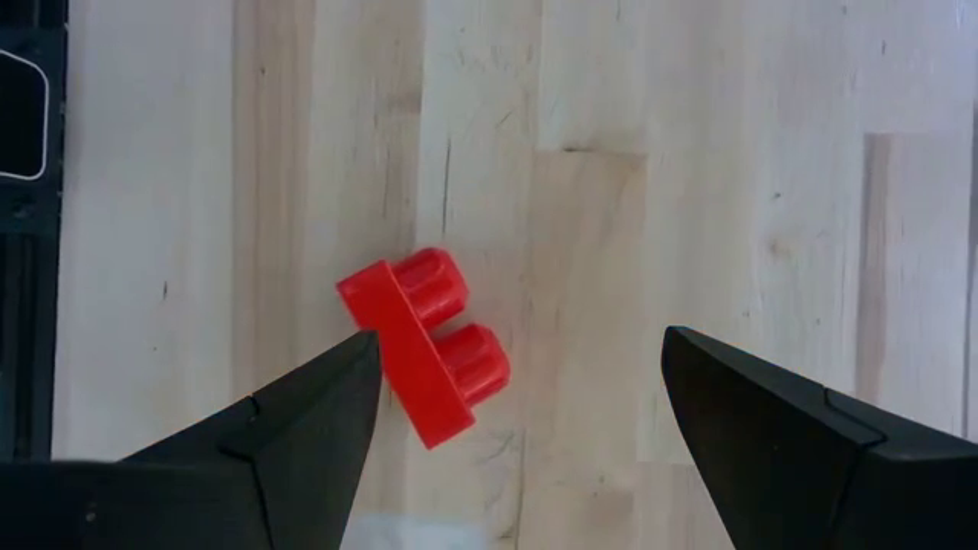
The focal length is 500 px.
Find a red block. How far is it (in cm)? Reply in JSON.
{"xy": [446, 372], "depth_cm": 16.3}
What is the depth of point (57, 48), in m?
0.188
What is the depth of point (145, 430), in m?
0.193
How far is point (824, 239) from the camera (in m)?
0.196
